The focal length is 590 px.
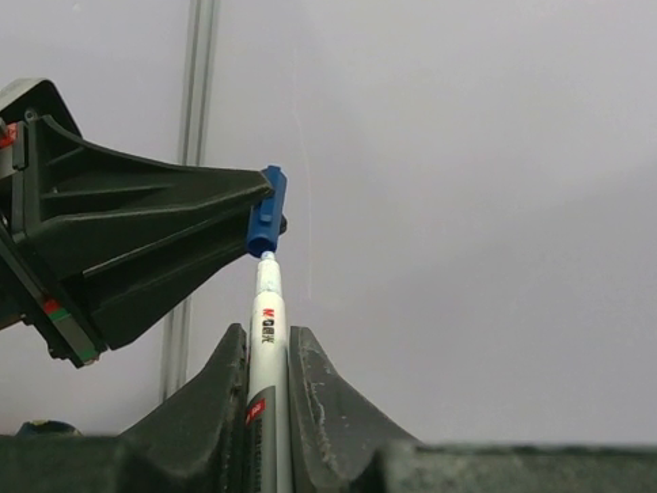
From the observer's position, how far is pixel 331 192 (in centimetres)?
82.1

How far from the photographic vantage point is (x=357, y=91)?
798mm

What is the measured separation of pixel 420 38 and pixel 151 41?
378mm

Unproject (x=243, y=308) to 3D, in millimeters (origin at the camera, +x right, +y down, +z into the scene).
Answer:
(-134, 97, 905)

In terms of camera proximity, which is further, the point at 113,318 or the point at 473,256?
the point at 473,256

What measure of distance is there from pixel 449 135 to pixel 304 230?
0.237 meters

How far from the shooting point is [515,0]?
70.5cm

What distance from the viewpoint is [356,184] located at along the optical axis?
802 mm

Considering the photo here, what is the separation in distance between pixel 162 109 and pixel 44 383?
42.9cm

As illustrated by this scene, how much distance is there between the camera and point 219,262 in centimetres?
21.7

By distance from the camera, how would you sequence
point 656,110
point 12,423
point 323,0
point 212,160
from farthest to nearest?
point 212,160, point 323,0, point 12,423, point 656,110

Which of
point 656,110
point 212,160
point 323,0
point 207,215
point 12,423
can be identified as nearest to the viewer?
point 207,215

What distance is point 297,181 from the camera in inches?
33.26

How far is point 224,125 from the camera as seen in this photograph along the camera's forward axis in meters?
0.901

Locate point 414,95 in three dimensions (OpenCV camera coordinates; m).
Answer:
(0.106, -0.190, 0.761)

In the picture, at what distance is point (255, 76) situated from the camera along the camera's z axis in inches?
34.30

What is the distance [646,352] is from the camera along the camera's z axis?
2.158 feet

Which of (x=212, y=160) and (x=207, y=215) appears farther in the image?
(x=212, y=160)

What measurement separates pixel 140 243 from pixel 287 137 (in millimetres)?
670

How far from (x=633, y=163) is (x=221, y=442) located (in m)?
0.679

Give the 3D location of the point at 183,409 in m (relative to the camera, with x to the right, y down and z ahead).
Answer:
(-0.022, 0.025, 0.087)

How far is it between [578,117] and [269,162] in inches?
16.12
